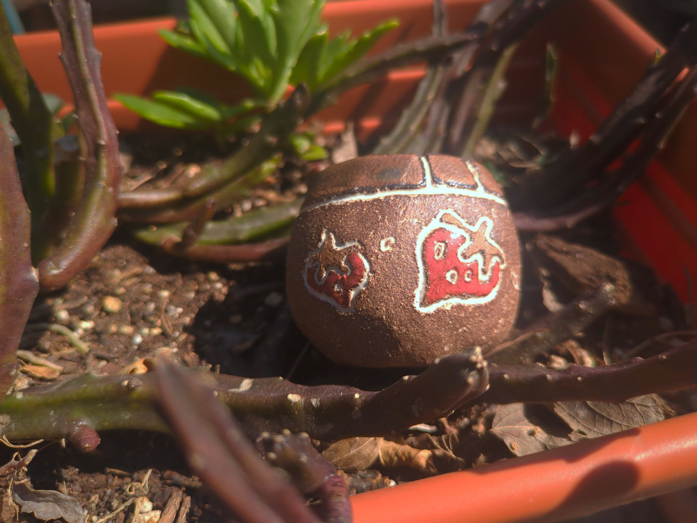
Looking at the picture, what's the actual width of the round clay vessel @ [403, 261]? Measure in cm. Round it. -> 6 centimeters
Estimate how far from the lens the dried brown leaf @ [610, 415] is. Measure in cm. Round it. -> 18 centimeters
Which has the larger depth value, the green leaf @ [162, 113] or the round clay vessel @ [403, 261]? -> The green leaf
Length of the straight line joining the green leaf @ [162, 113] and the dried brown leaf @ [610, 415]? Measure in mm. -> 173 millimeters
